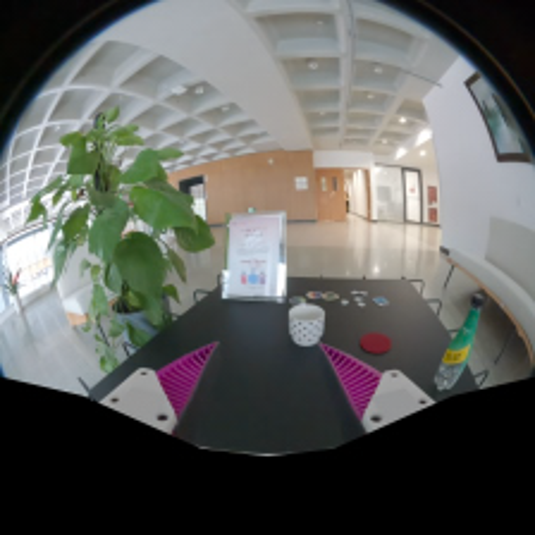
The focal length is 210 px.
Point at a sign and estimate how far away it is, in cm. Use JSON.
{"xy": [256, 254], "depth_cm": 77.9}
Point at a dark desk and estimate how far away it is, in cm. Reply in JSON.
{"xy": [251, 395], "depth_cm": 35.0}
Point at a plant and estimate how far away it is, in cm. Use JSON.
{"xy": [120, 228], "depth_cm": 43.8}
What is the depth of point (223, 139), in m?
5.137
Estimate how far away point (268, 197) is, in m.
7.099
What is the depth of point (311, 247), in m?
3.825
